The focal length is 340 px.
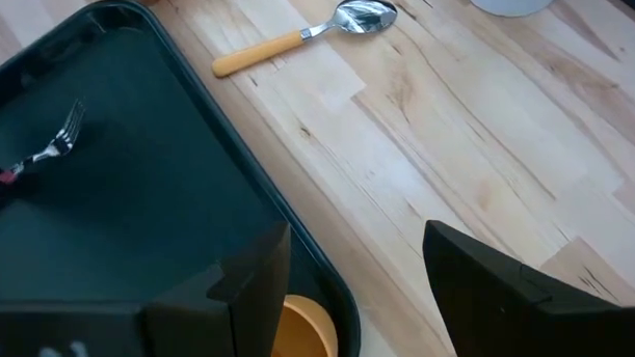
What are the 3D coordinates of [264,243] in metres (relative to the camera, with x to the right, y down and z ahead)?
(-0.014, 0.017, 0.088)

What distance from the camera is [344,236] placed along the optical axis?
11.56 inches

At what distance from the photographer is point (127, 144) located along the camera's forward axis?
34.2 cm

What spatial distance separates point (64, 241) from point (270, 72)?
0.259 m

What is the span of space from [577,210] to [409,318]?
0.164 meters

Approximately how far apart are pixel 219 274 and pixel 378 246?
9.13 inches

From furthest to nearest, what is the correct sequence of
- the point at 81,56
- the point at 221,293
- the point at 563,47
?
the point at 81,56 → the point at 563,47 → the point at 221,293

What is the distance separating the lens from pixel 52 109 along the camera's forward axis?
0.364m

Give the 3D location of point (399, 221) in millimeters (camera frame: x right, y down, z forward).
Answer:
(71, 37, 290)

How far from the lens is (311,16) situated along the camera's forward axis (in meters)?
0.347

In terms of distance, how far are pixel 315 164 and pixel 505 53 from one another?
0.675ft

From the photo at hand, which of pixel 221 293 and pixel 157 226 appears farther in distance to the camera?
pixel 157 226

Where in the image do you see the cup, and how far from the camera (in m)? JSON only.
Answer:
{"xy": [300, 332], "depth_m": 0.275}

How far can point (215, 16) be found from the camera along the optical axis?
0.363 m

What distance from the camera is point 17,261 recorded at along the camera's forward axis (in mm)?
330

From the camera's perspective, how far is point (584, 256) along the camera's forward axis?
0.263m

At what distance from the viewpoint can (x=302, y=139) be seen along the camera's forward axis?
318 millimetres

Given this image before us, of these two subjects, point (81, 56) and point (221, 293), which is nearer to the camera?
point (221, 293)
